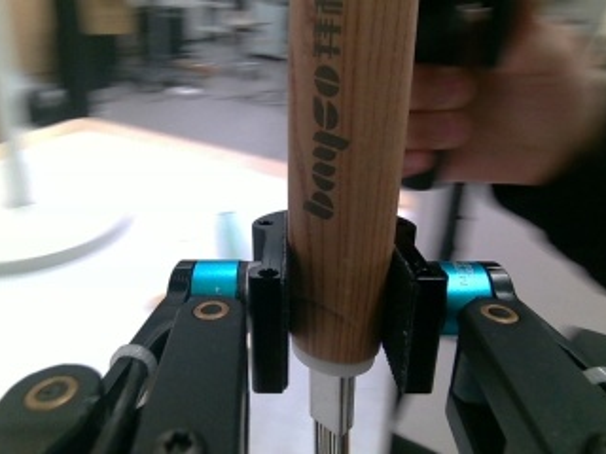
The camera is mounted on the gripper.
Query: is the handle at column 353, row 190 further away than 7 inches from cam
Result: No
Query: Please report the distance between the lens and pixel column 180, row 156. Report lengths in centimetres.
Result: 58 centimetres
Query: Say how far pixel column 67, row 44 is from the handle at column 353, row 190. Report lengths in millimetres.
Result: 1469 millimetres
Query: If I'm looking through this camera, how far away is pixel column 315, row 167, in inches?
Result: 3 inches
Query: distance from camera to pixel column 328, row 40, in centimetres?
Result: 7 centimetres
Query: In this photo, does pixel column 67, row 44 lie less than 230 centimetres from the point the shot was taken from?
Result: Yes
